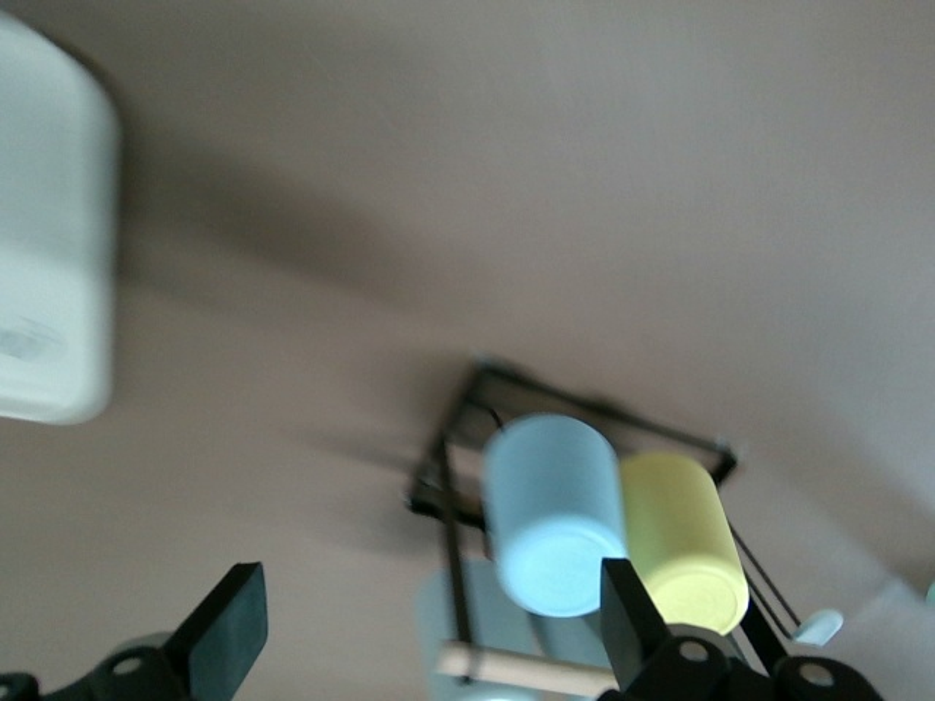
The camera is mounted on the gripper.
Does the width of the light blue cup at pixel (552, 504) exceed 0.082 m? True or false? False.
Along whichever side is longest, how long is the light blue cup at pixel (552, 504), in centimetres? Approximately 9.8 cm.
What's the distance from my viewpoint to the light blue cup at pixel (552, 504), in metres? Approximately 0.255 m.
